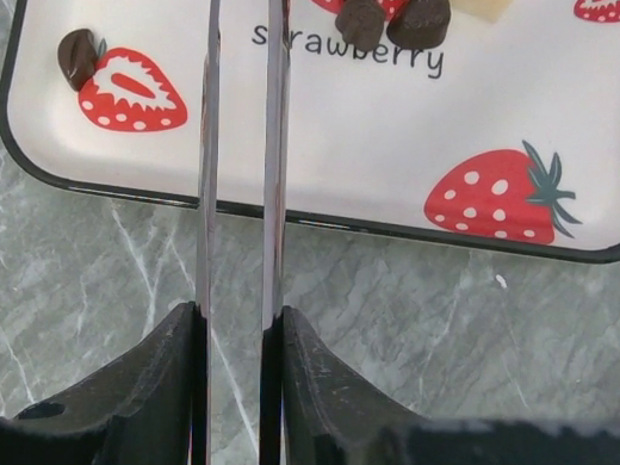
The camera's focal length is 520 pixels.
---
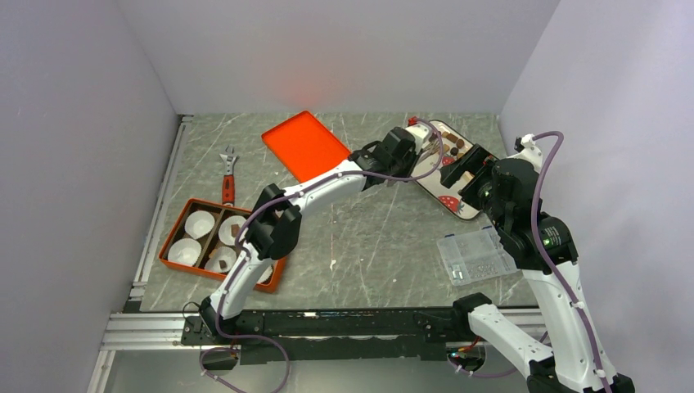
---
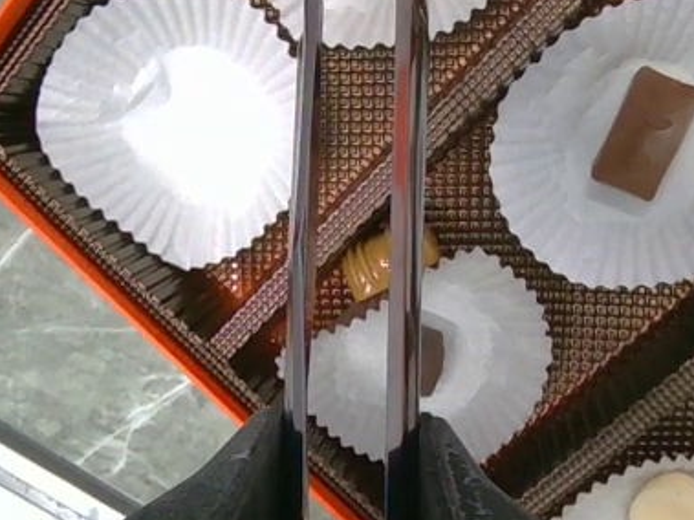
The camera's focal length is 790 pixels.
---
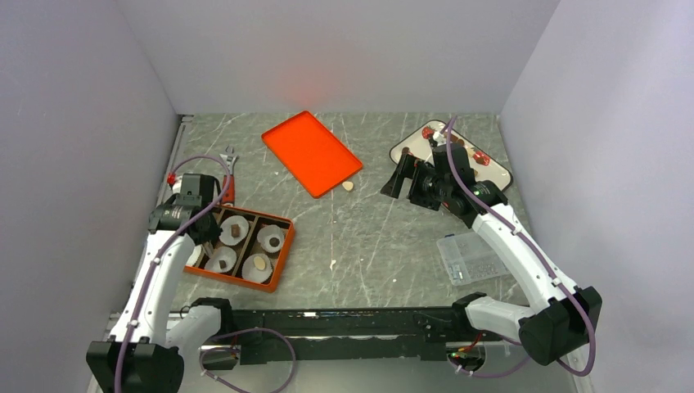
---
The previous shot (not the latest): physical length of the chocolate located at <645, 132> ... 35 millimeters.
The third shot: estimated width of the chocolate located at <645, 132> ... 21 millimeters.
